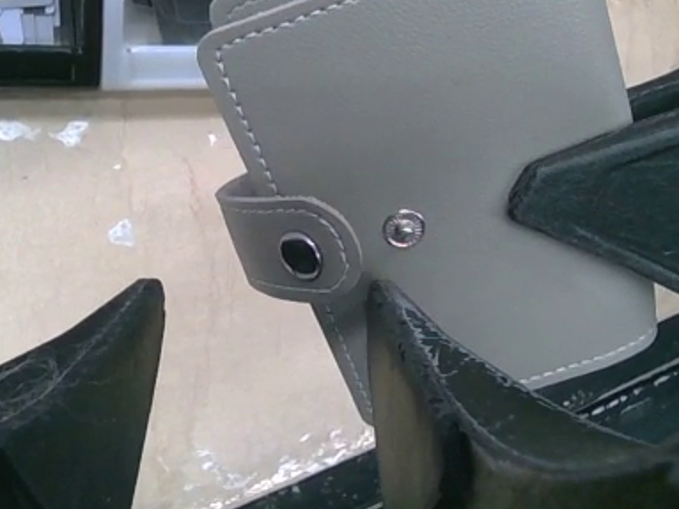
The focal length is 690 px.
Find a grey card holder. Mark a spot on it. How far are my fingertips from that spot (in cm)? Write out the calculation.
Where the fingertips would meet: pixel (266, 294), depth ≈ 14.8 cm
Grey card holder: pixel (389, 78), depth ≈ 12.7 cm
Ahead = object depth - fingertip depth = 12.7 - 14.8 = -2.1 cm
Right of the fingertips ≈ 2.4 cm
Down from the fingertips ≈ -4.3 cm
Total distance = √(ahead² + right² + down²) = √((-2.1)² + 2.4² + (-4.3)²) = 5.4 cm
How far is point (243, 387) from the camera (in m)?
0.43
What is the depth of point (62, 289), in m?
0.41
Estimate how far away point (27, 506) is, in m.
0.07
